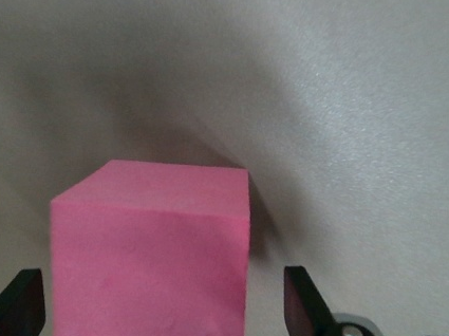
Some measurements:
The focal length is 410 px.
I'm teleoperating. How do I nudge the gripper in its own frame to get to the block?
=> left by 0.1cm, up by 3.4cm, back by 4.8cm
